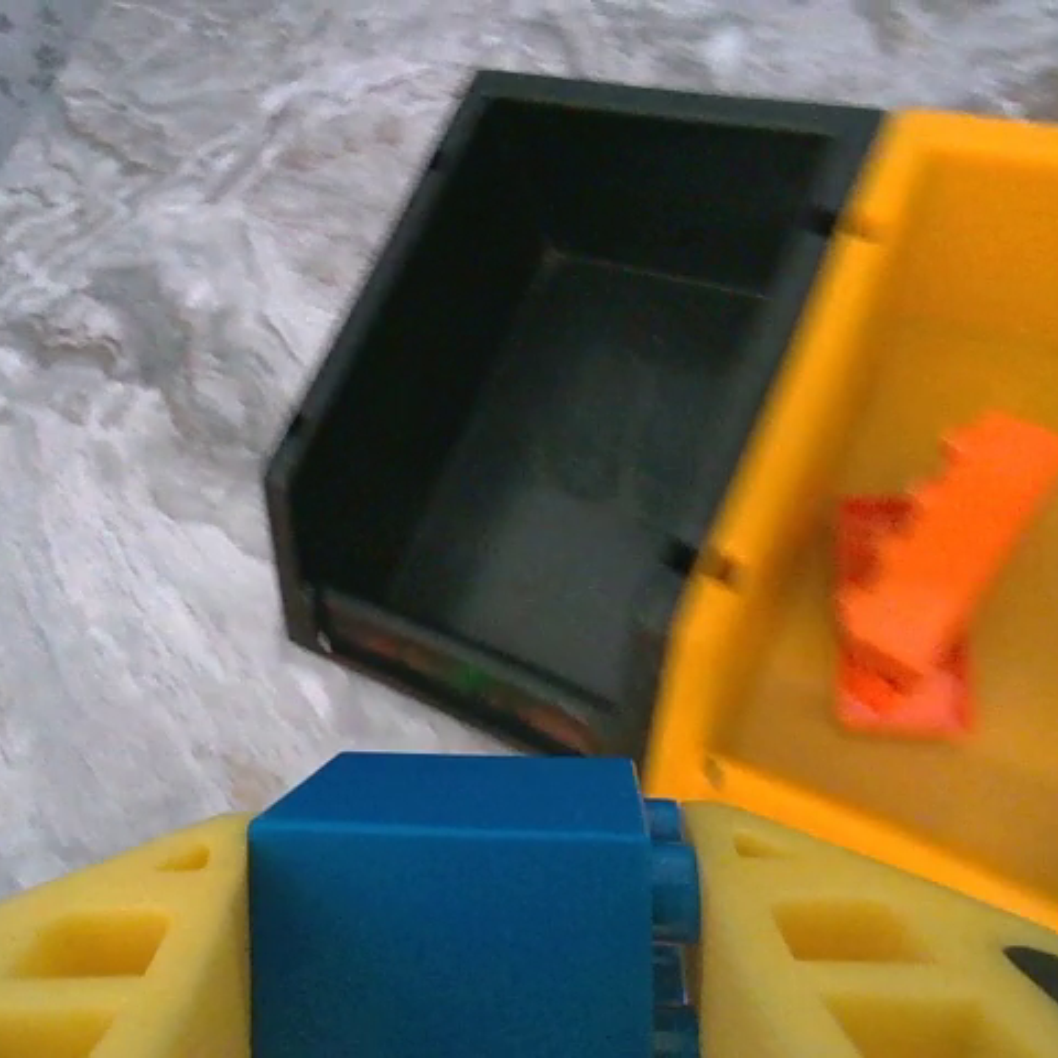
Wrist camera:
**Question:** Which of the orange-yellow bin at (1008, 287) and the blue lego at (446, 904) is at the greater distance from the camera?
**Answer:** orange-yellow bin

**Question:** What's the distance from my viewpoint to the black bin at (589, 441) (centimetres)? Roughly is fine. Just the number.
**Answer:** 29

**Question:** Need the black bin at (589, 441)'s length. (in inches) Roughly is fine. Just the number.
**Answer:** 7

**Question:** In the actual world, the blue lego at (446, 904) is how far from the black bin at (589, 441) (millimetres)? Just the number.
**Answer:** 229

